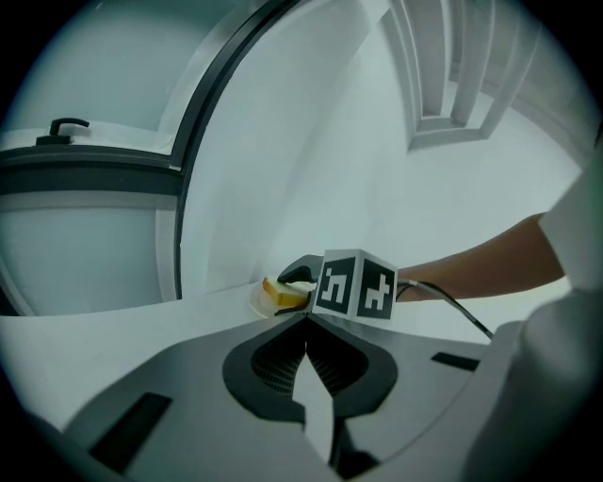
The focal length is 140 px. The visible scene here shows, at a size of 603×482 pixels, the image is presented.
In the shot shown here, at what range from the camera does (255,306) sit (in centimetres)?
25.0

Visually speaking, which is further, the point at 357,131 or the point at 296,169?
the point at 357,131

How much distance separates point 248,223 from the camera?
0.23 m

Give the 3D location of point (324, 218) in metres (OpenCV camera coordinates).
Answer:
(0.072, -0.074, 0.463)

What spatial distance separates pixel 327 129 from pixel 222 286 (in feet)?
1.34

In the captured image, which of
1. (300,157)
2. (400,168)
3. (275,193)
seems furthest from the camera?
(400,168)

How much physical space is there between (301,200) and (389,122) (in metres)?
0.52

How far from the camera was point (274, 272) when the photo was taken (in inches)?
16.74

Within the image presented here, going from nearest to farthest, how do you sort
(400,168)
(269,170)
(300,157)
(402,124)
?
(269,170), (300,157), (402,124), (400,168)

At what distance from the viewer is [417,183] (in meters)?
0.71

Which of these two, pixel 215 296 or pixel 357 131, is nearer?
pixel 215 296

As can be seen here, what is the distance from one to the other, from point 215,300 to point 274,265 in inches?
7.79

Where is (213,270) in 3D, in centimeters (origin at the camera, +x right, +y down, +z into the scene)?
(-15.7, 5.2, 22.3)

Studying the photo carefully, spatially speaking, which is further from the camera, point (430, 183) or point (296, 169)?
point (430, 183)

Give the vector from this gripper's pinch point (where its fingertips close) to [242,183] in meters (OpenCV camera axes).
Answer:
(-0.092, -0.134, 0.071)

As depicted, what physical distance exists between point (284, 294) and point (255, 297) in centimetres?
9.9

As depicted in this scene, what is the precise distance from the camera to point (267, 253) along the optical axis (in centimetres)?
35.7

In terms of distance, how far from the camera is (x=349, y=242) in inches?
29.35

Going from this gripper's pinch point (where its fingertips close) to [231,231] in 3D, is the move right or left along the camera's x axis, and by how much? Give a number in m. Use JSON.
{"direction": "left", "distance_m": 0.122}

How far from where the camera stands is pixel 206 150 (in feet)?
0.78

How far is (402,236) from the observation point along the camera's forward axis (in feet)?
2.45

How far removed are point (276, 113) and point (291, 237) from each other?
11.58 inches

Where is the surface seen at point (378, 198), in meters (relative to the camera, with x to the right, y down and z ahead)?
(0.425, -0.242, 0.728)

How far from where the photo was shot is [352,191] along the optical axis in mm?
500

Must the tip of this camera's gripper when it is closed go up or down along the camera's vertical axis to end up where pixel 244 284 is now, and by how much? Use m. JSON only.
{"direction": "down", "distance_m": 0.044}

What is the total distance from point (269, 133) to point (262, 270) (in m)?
0.32

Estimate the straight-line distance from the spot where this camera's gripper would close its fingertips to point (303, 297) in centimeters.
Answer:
11.9
